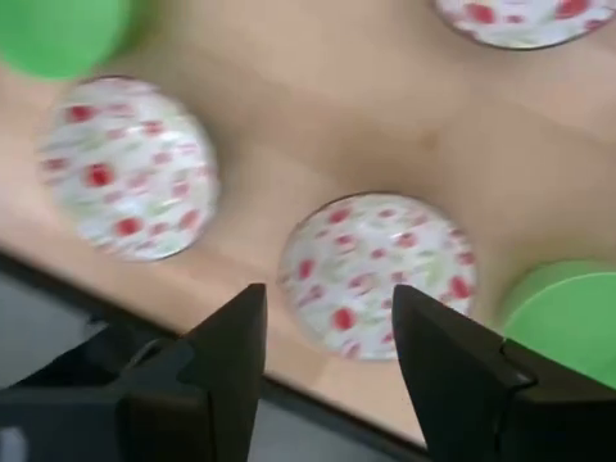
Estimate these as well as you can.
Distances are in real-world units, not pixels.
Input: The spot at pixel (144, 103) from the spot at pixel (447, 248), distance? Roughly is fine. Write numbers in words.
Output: nine inches
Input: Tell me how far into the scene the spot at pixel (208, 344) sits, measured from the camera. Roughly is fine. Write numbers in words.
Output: three inches
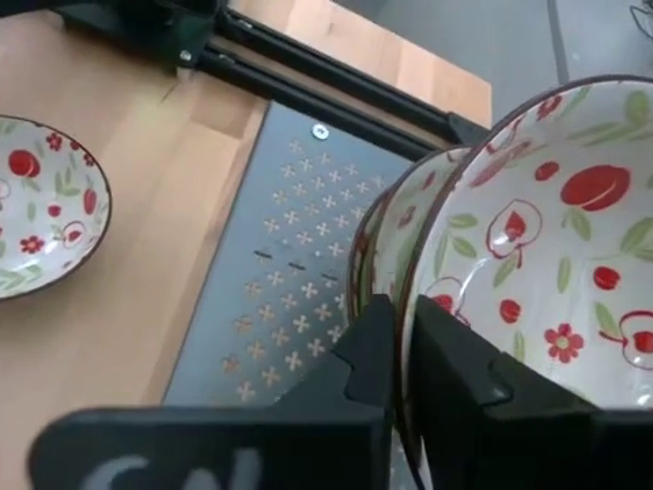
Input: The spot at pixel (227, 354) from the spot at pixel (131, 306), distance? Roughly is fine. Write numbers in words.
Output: seven inches
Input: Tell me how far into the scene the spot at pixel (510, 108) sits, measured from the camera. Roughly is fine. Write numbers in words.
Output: eighty-four inches
